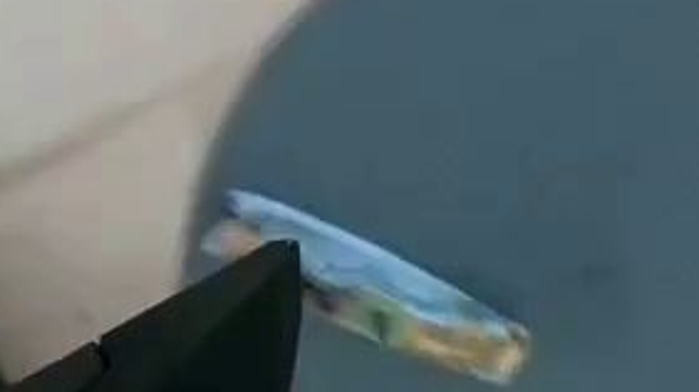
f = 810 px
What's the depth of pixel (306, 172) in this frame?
From where the picture was taken, pixel (306, 172) is about 352 mm away.
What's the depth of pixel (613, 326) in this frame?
From where the picture was taken, pixel (613, 326) is about 370 mm away.
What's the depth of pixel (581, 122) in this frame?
From where the picture was taken, pixel (581, 122) is about 353 mm away.
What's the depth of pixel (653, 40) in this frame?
From where the picture was taken, pixel (653, 40) is about 348 mm away.
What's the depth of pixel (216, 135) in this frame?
From where the picture was taken, pixel (216, 135) is about 350 mm away.
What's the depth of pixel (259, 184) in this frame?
From where the picture was taken, pixel (259, 184) is about 353 mm away.
